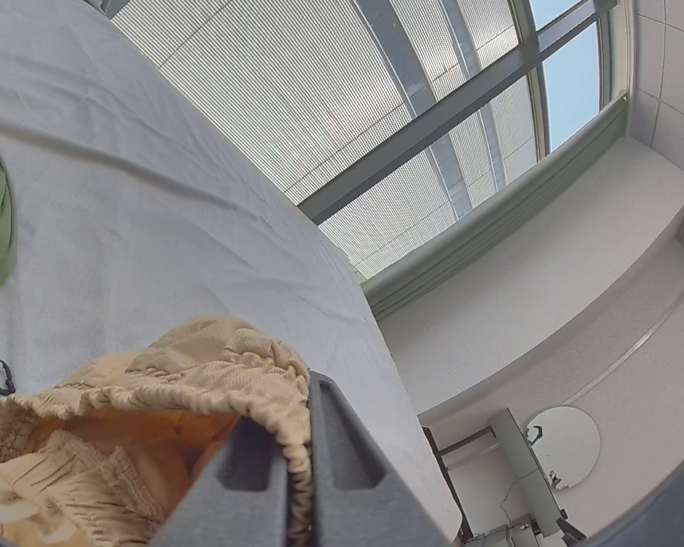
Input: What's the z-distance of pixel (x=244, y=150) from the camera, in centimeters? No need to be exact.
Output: Roughly 122 cm from the viewpoint.
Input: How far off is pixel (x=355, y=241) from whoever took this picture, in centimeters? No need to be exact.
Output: About 181 cm.
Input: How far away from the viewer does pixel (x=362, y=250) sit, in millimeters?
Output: The camera is 1898 mm from pixel (x=362, y=250).
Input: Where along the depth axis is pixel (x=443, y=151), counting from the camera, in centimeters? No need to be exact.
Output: Close to 155 cm.
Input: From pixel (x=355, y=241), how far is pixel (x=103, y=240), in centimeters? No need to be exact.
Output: Somewhere around 157 cm.
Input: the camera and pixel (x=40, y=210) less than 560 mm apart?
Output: yes
